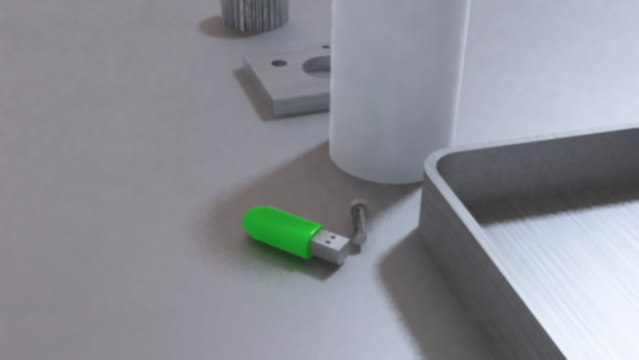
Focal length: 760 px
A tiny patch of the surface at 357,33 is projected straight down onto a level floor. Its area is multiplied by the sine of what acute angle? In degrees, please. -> 0
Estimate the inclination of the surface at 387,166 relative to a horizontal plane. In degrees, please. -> 90
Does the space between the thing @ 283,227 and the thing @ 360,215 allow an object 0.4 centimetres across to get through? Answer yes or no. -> Yes
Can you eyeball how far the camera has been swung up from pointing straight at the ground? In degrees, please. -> 58
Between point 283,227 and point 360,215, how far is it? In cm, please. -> 3.3
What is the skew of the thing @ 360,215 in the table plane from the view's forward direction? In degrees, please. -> 3
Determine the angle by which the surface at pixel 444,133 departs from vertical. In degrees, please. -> 0
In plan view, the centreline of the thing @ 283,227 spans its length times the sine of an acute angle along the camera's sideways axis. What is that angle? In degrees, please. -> 59
